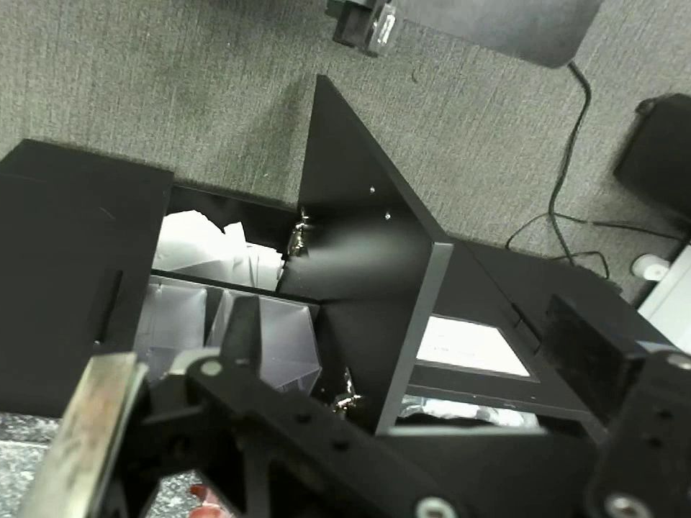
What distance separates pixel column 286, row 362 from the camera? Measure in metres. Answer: 0.836 metres.
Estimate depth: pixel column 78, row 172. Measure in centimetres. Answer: 104.1 centimetres.
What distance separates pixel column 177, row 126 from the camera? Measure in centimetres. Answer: 120.7 centimetres.
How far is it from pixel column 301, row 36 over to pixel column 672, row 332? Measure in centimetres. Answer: 132.7 centimetres.
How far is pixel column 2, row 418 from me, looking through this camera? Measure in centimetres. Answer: 49.6 centimetres.
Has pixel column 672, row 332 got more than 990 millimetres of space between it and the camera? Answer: Yes.
